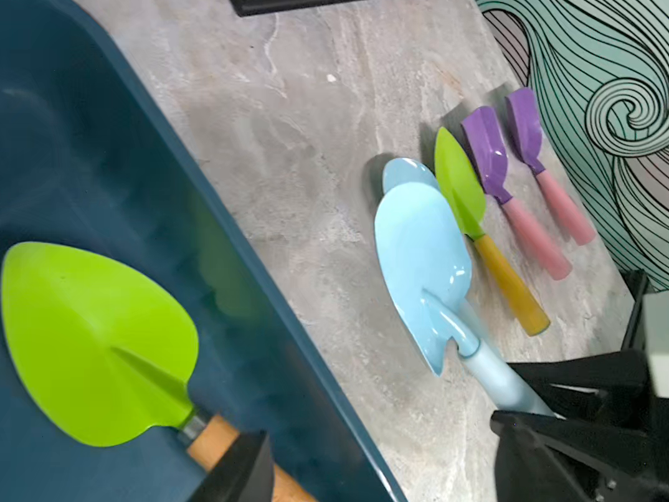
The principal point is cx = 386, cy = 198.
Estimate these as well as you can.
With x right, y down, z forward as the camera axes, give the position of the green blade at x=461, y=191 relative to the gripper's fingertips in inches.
(3.1, -2.6, 12.7)

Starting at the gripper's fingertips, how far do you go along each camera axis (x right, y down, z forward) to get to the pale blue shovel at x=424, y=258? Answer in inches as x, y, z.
(0.9, -1.0, 4.9)

